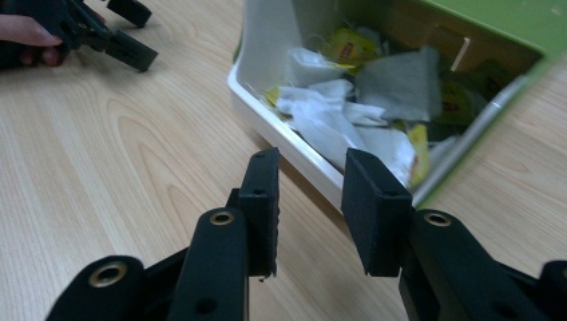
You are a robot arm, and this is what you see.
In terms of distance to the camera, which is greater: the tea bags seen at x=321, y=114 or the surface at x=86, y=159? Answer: The surface at x=86, y=159.
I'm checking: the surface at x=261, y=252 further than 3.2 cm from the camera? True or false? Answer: True.
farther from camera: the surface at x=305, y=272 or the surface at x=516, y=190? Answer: The surface at x=516, y=190.
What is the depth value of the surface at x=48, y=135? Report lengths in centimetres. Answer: 22.7 cm.
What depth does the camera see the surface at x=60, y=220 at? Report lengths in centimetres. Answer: 18.2 cm.
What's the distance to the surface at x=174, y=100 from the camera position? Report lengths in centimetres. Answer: 26.2 cm.
